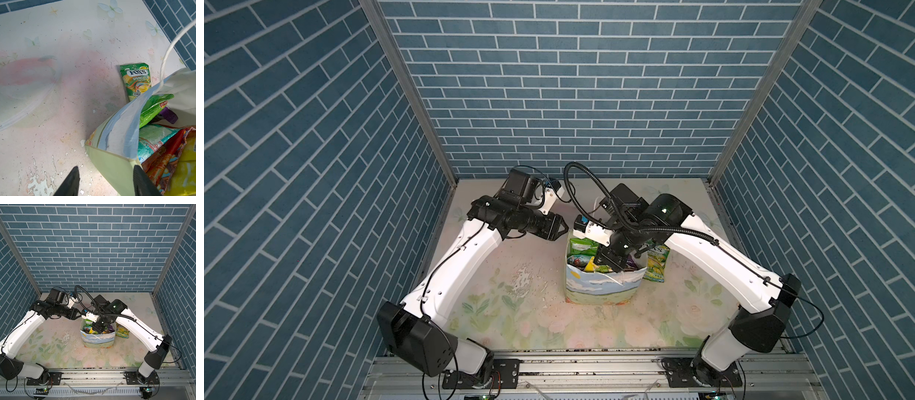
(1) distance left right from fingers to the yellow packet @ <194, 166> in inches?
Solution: 6.2 inches right
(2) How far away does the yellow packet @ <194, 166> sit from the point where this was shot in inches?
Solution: 7.7 inches
